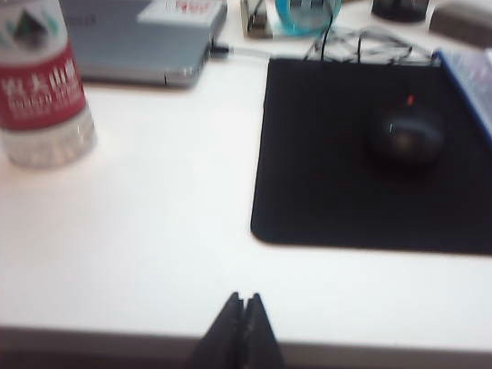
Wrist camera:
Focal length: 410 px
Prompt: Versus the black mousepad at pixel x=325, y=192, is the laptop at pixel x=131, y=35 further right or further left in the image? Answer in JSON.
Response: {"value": "left"}

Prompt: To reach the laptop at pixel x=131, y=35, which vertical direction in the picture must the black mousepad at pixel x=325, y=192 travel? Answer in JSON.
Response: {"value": "up"}

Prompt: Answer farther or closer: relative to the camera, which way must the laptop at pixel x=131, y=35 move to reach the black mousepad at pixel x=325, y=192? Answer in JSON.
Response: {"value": "closer"}

